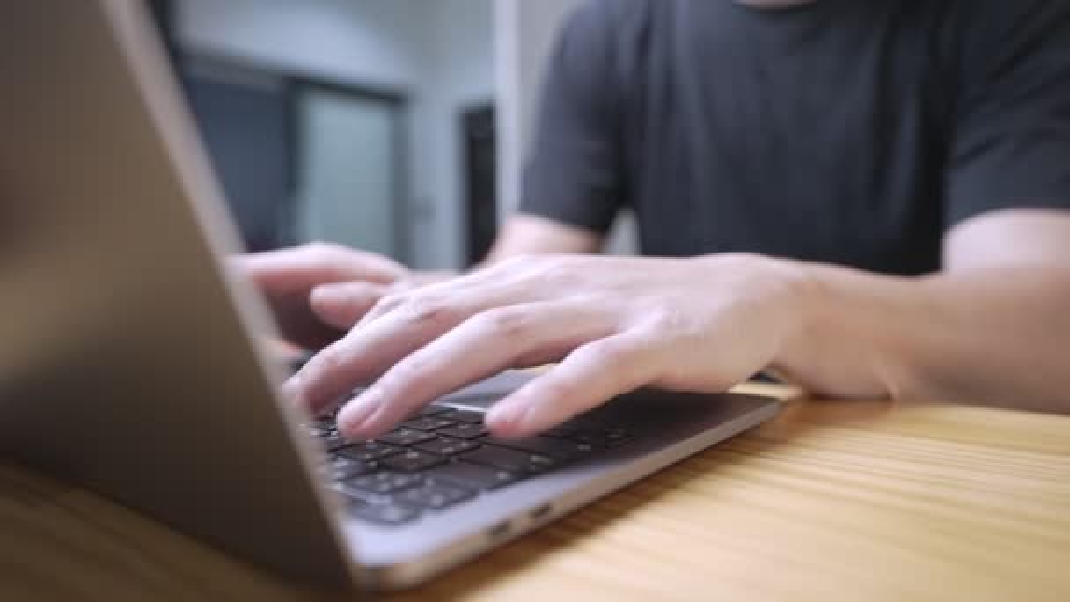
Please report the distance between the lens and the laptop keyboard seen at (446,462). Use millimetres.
In this image, the depth of the laptop keyboard seen at (446,462) is roughly 279mm.
